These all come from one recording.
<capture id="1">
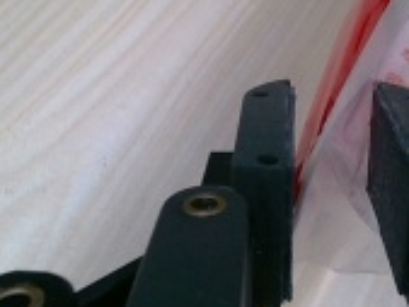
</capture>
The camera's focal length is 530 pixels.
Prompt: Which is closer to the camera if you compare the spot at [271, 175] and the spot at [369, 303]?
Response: the spot at [271, 175]

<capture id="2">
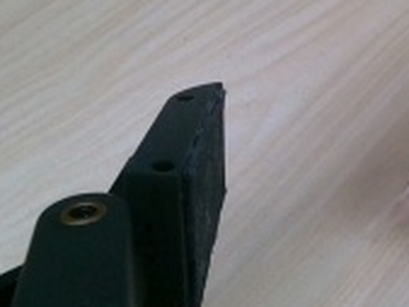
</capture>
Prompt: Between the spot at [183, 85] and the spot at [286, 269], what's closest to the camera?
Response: the spot at [286, 269]

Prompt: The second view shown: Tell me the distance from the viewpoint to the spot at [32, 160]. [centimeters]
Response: 21.8 cm

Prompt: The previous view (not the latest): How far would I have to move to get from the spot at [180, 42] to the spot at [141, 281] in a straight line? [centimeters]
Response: 21.0 cm

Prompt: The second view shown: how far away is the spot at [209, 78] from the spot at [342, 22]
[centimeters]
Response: 7.7 cm

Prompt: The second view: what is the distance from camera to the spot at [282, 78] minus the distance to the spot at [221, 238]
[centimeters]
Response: 3.7 cm

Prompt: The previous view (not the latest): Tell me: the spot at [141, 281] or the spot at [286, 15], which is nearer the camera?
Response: the spot at [141, 281]

